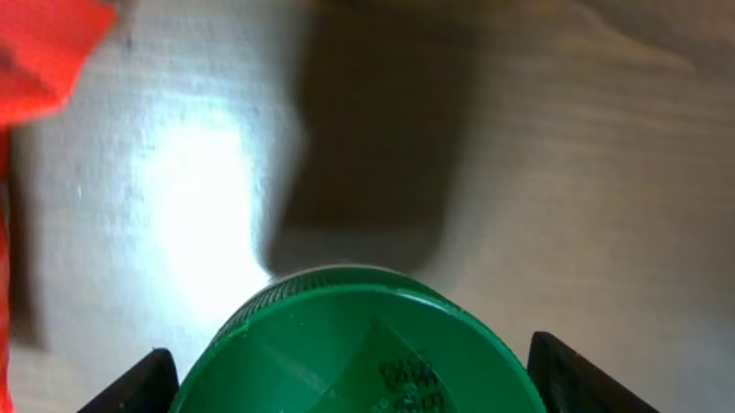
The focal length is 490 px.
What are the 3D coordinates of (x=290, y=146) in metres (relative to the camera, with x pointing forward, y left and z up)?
(0.150, 0.024, 0.019)

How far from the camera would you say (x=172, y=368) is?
0.08m

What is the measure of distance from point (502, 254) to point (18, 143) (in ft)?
0.53

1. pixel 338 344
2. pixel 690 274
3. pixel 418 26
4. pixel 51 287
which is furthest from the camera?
pixel 690 274

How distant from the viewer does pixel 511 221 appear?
0.17 meters

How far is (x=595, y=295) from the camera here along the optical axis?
18.9cm

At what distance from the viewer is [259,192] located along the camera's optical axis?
157 mm

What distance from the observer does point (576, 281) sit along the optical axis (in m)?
0.18

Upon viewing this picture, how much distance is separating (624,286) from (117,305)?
189 millimetres

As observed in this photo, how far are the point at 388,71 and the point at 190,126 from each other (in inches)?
2.42

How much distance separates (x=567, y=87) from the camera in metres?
0.15

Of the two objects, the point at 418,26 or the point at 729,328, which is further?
the point at 729,328

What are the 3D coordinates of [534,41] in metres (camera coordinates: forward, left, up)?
(0.141, -0.047, 0.047)

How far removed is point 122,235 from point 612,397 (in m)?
0.15

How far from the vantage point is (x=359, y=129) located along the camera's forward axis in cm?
15.0

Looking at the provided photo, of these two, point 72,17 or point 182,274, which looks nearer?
point 72,17

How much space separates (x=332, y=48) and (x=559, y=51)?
0.215ft

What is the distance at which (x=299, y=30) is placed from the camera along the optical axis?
0.439 ft

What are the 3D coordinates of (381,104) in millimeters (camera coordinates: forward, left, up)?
(146, -4, 31)

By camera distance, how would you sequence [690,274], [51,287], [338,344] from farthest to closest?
[690,274] > [51,287] > [338,344]

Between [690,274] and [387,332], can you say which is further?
[690,274]

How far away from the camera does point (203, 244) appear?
165mm

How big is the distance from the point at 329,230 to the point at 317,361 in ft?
0.29
